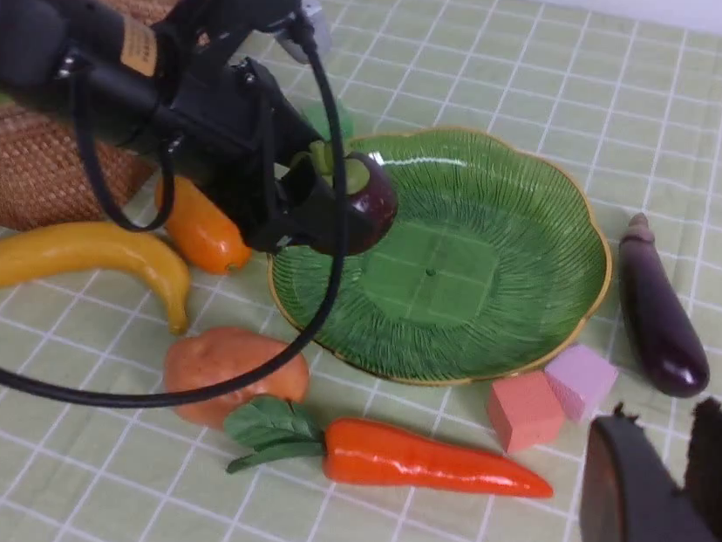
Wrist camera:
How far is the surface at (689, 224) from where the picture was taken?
0.641 meters
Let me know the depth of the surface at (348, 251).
0.453 meters
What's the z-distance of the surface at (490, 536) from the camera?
0.482 meters
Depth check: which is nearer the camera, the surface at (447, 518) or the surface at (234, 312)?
the surface at (447, 518)
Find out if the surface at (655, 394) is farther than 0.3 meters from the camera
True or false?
true
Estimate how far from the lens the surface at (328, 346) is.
0.544 meters
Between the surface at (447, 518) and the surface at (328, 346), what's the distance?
0.138 meters
